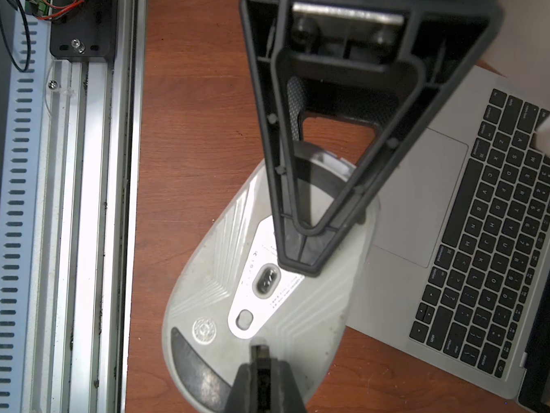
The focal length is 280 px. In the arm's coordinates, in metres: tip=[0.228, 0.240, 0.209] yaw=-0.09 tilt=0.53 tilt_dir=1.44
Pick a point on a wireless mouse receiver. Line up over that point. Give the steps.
Wireless mouse receiver: pixel (260, 354)
Where the gripper would land: (262, 287)
Offset right in the image ≈ -0.003 m
Offset up in the image ≈ 0.009 m (measured parallel to the ground, though from here the point appears below the landing spot)
Image right, in the arm's axes = (cos(yaw), sin(yaw)) = (cos(-0.09), sin(-0.09)) = (0.996, -0.090)
Image up, in the arm's axes = (-sin(yaw), cos(yaw)) = (0.090, 0.996)
Move = offset right × image right + offset up × image up = -0.003 × (0.996, -0.090) + 0.009 × (0.090, 0.996) = (-0.002, 0.009) m
New position = tip + move = (0.228, 0.240) + (-0.002, 0.009) = (0.226, 0.249) m
Length of the move = √((-0.002)² + 0.009²) = 0.009 m
Lined up already (within 0.02 m)? 0.009 < 0.02, so yes
